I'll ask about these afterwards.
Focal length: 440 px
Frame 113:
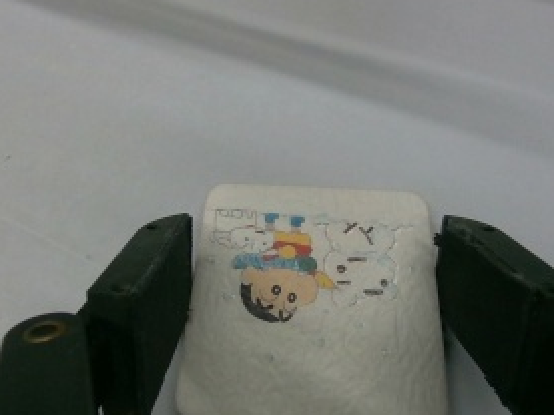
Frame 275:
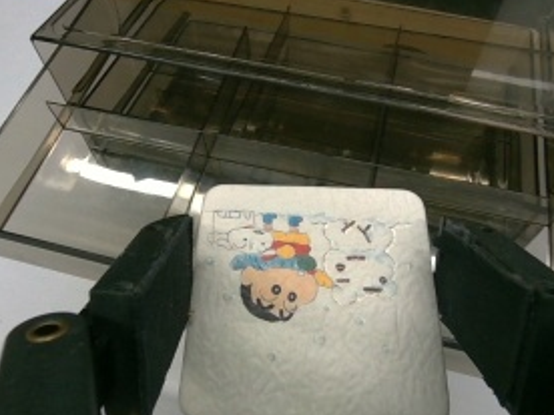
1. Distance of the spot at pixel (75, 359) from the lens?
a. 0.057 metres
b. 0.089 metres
a
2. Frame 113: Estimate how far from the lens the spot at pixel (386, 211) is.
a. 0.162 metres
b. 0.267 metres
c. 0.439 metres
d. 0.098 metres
d
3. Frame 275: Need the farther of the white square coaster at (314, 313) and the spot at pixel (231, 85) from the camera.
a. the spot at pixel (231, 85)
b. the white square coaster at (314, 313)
a
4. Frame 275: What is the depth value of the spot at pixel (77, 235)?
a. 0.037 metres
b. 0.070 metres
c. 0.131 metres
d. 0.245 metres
d
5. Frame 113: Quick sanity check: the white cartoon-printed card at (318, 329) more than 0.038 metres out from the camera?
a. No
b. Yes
b
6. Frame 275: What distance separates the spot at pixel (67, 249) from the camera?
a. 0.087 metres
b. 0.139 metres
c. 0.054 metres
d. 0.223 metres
b
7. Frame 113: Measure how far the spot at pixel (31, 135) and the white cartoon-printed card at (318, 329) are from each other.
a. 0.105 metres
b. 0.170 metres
a
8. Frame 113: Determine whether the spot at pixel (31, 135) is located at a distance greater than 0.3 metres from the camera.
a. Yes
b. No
b
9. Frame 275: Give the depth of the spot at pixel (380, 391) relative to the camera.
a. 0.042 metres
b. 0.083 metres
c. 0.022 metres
b
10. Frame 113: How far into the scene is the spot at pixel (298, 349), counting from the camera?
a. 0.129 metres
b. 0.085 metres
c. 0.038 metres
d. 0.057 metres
b
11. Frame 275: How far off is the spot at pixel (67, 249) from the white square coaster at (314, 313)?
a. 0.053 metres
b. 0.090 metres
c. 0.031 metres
b
